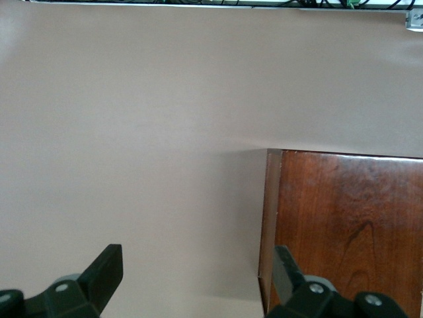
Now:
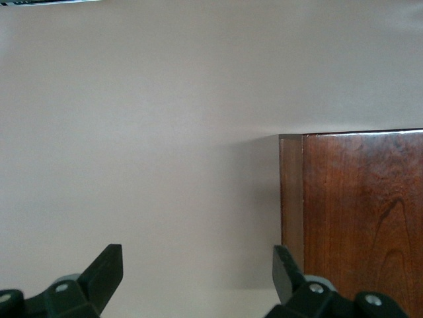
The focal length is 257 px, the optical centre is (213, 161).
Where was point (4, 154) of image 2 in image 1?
[5, 138]
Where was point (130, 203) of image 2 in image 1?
[118, 198]
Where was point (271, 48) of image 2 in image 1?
[269, 66]
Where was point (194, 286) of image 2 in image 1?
[170, 288]
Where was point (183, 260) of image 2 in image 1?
[162, 260]
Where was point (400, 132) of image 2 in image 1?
[375, 157]
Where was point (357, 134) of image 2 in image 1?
[334, 155]
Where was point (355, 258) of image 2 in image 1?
[322, 274]
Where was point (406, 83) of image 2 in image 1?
[394, 114]
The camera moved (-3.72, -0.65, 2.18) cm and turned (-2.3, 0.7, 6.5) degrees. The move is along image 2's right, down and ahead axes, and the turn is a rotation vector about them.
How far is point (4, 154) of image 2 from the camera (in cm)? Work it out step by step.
Match in image 1: (5, 138)
Lens distortion: small
With the camera's turn undone = (5, 138) rotated by (2.3, -0.7, -6.5) degrees = (-3, 152)
Shift in x = -3 - 4 = -7 px, too small to triangulate
Estimated depth ~ 68.1 cm
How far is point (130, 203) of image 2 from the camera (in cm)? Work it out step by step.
Match in image 1: (118, 198)
Lens distortion: small
With the camera's turn undone = (118, 198) rotated by (2.3, -0.7, -6.5) degrees = (119, 198)
Shift in x = 119 - 130 = -11 px
Pixels from centre = 119 - 213 = -94 px
Depth = (focal length * move right - pixels from centre * move ahead) / shift = (257 * (-3.72) - (-94) * 2.18) / (-11) = (-956.04 - (-204.92)) / (-11) = -751.12 / (-11) = 68.3 cm
